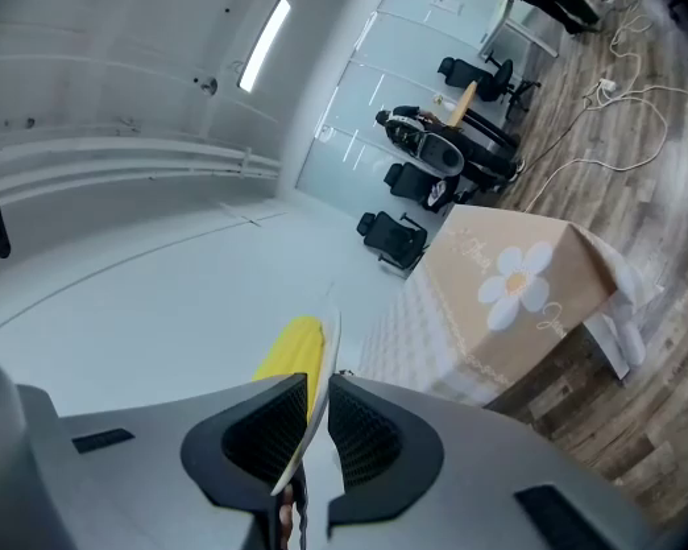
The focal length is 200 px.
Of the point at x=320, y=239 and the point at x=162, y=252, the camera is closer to the point at x=162, y=252.
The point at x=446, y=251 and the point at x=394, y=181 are 2253 millimeters apart.
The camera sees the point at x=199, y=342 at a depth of 706 millimeters.
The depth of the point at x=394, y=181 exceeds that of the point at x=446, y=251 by 1882 millimeters.
